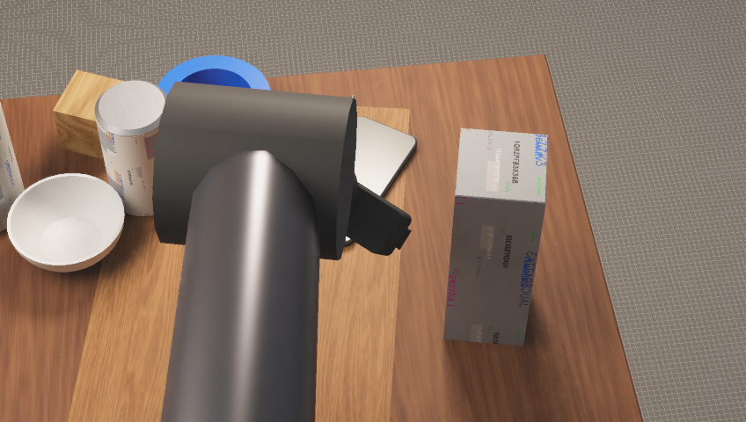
| proximity winner point (632, 268) vs the box at (495, 235) | the box at (495, 235) |
| point (632, 268) to the bowl at (66, 221) straight line | 1.3 m |
| the can at (130, 141) z distance from camera | 1.3 m |
| point (240, 261) depth value | 0.8 m |
